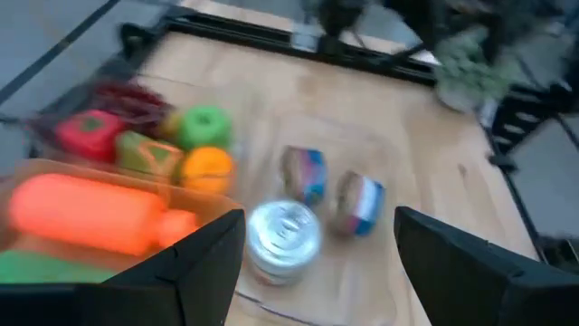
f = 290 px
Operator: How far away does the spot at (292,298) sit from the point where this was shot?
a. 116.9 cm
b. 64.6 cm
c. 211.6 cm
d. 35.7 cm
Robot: d
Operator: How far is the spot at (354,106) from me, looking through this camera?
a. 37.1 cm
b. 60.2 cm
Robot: b
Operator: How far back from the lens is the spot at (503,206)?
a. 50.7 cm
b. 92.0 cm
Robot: a
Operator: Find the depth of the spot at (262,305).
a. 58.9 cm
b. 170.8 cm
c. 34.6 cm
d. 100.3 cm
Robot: c
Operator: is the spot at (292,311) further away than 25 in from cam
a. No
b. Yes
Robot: a
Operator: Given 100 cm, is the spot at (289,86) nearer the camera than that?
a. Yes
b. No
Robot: a
